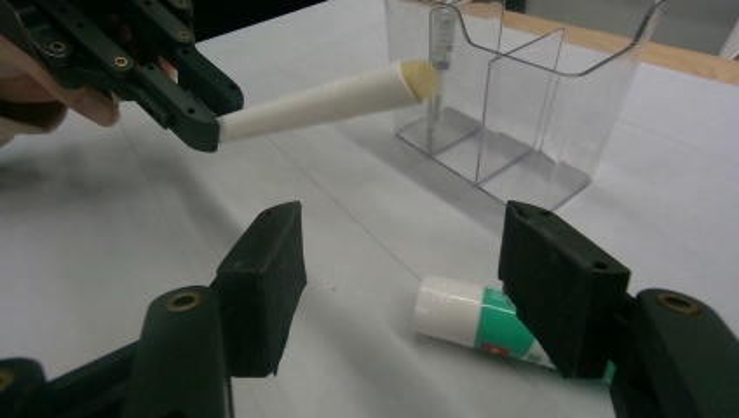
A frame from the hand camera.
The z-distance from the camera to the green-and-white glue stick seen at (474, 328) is 0.147 metres.
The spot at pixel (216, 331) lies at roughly 0.060 metres from the camera.
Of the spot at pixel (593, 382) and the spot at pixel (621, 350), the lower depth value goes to the spot at pixel (621, 350).
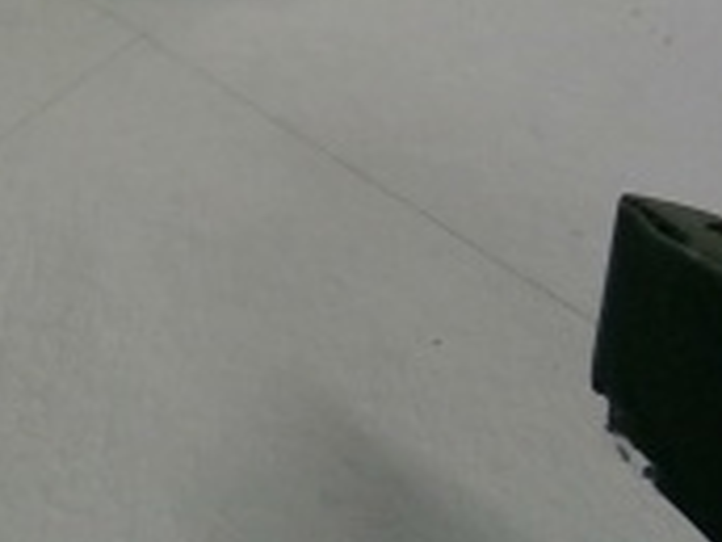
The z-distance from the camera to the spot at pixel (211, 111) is 0.173 metres.
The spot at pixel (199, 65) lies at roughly 0.179 metres from the camera.
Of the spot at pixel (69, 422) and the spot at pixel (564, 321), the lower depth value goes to the spot at pixel (69, 422).
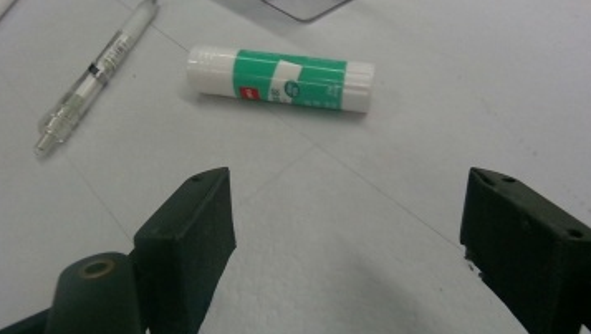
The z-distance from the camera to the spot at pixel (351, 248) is 0.147 metres.
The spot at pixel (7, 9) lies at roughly 0.272 metres from the camera.
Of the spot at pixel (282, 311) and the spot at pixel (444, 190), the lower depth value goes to the spot at pixel (282, 311).
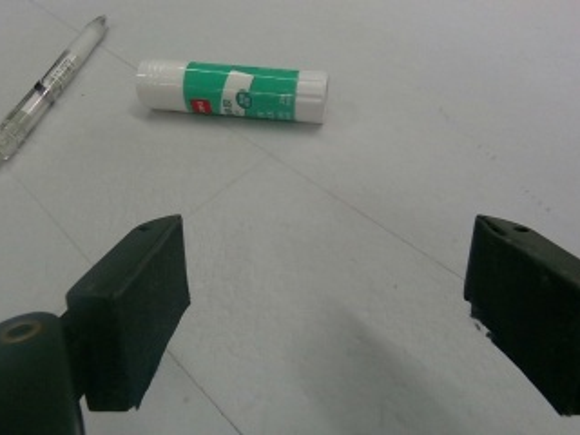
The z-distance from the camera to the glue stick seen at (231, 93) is 0.193 metres.
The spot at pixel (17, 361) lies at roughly 0.056 metres from the camera.
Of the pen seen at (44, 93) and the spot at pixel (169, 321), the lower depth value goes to the spot at pixel (169, 321).
